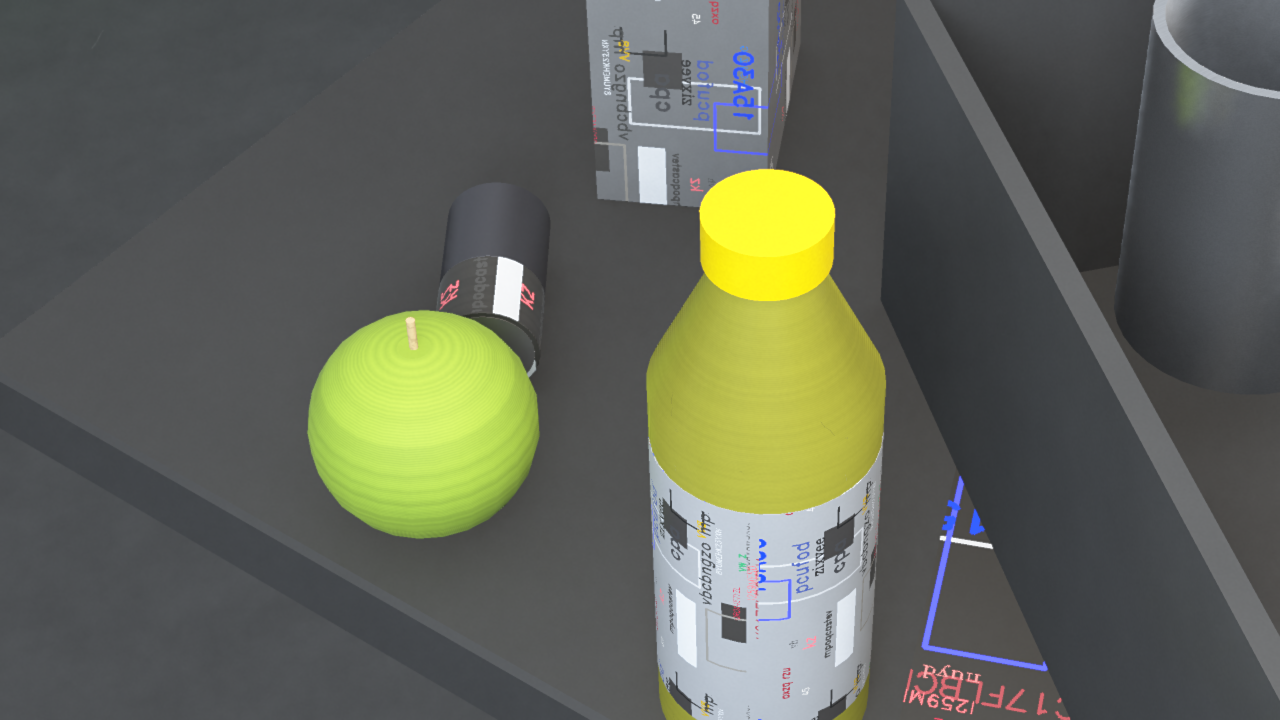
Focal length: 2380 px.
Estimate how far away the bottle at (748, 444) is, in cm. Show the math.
True size ≈ 5.5 cm
Opposite edges: (649, 444), (882, 444)
Size in pixels = 882 - 649 = 233 px
Depth = focal length × true size / size in pixels = 2380 × 5.5 / 233 = 56.2 cm
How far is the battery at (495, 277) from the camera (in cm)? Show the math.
True size ≈ 3.2 cm
Opposite edges: (441, 273), (545, 282)
Size in pixels = √((545 - 441)² + (282 - 273)²) = 104 px
Depth = focal length × true size / size in pixels = 2380 × 3.2 / 104 = 73.2 cm
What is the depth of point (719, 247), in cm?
52.2
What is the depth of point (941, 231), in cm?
67.2
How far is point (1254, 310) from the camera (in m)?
0.61
